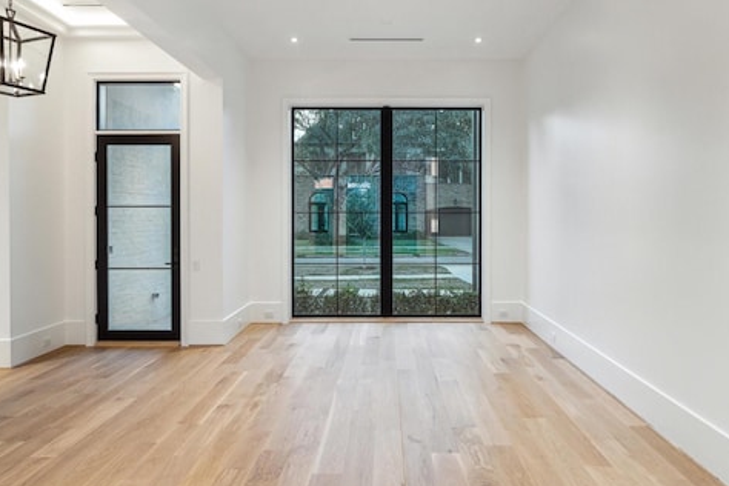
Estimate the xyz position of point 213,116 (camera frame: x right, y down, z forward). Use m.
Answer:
(-1.56, -1.32, 5.14)

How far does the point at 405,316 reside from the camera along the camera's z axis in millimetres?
6275

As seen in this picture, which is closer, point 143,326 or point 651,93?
point 651,93

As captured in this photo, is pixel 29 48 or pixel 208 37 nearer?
pixel 29 48

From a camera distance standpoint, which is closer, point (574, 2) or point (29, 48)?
point (29, 48)

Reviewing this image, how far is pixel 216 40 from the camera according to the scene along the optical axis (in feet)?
15.8

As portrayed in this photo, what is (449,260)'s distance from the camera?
6.20 meters

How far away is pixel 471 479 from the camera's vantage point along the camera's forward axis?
98.7 inches

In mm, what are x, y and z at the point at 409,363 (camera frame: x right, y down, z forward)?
(409, 1065, 4452)

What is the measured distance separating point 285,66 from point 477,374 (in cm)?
420

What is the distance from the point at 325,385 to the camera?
3.94 meters

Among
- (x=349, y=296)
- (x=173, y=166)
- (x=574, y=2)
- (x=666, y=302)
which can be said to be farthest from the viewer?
(x=349, y=296)

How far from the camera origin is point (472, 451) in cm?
280

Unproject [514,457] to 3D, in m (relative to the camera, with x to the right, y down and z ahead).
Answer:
(0.82, 1.16, 2.72)

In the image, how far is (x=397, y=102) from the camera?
5973 millimetres

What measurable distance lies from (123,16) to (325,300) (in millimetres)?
3872

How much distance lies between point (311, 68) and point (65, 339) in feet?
13.2

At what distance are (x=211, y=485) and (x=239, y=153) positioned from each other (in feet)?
13.0

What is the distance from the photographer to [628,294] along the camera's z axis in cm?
334

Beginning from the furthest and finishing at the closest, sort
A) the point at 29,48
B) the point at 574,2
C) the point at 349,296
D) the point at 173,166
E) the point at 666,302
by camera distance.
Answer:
the point at 349,296, the point at 173,166, the point at 574,2, the point at 29,48, the point at 666,302

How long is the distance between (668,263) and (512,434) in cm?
137

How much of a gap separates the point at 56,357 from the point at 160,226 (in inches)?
60.5

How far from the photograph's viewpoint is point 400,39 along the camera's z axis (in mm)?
5183
